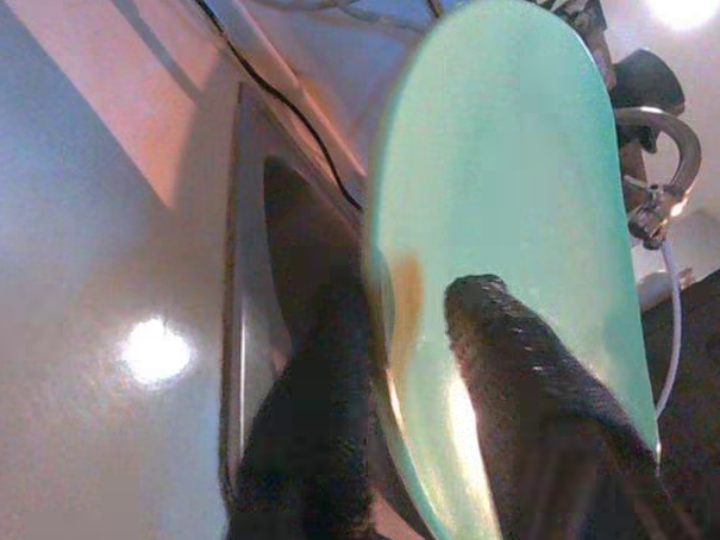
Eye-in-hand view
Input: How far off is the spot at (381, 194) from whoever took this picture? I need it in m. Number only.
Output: 0.103
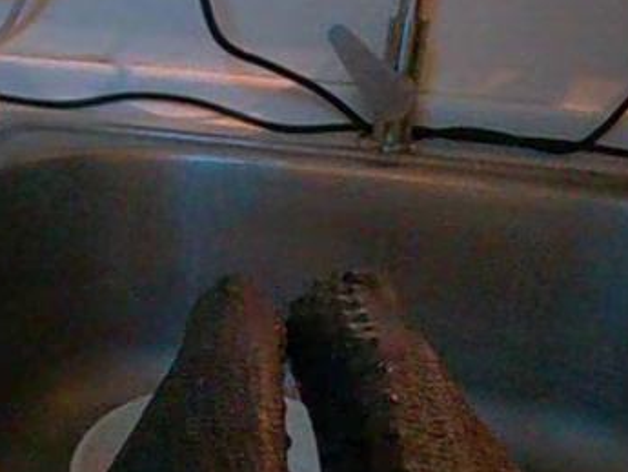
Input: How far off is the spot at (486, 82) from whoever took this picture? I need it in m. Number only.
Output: 0.560
